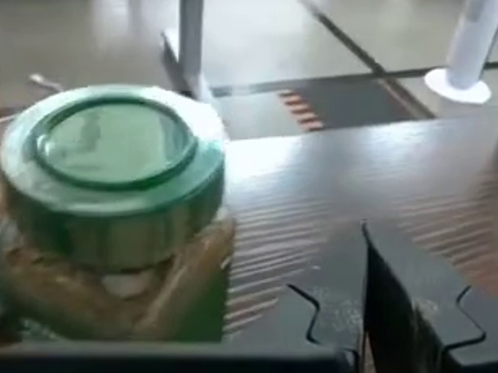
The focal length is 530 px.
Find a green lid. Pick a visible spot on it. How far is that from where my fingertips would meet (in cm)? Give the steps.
Where the fingertips would meet: pixel (360, 245), depth ≈ 11.0 cm
Green lid: pixel (111, 158), depth ≈ 10.1 cm
Forward = object depth − fingertip depth = 10.1 − 11.0 = -0.9 cm
Right of the fingertips ≈ -4.9 cm
Down from the fingertips ≈ -1.8 cm
Total distance = √(forward² + right² + down²) = √((-0.9)² + (-4.9)² + (-1.8)²) = 5.3 cm
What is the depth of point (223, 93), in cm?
209.0
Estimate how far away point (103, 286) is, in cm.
10.2
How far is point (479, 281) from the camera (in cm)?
24.3
